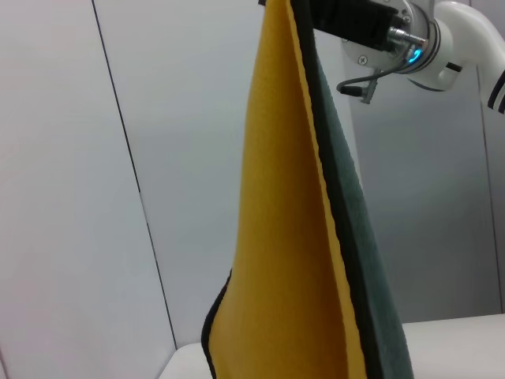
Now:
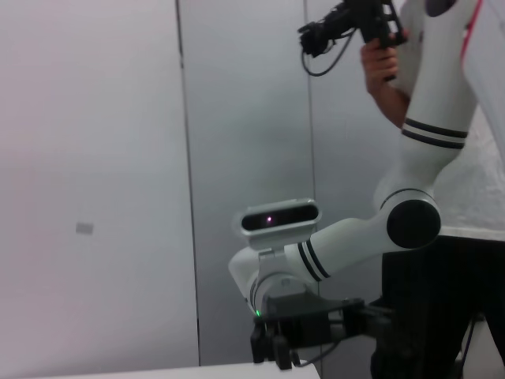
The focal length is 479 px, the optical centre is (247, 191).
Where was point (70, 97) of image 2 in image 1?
[218, 58]
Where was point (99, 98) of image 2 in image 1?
[247, 53]
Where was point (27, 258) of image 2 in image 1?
[200, 230]
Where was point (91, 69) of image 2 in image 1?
[236, 21]
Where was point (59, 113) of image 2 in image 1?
[210, 77]
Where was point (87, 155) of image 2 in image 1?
[243, 117]
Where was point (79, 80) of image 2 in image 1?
[224, 37]
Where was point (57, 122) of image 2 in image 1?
[209, 88]
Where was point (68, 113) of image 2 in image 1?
[218, 75]
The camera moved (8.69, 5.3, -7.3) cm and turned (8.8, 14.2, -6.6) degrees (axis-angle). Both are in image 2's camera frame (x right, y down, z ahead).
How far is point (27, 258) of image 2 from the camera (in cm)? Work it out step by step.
Same point in image 1: (200, 230)
Lens distortion: small
Without the rotation = (200, 230) rotated by (-8.8, -14.2, 6.6) degrees = (63, 297)
Parallax in y = 297 − 258 = 39 px
Pixels from centre = 297 − 191 = 106 px
Depth = (focal length × move down − pixels from centre × move ahead) ÷ parallax = (479 × 5.3 − 106 × (-7.3)) ÷ 39 = (2538.7 − (-773.8)) ÷ 39 = 3312.5 ÷ 39 = 84.9 cm
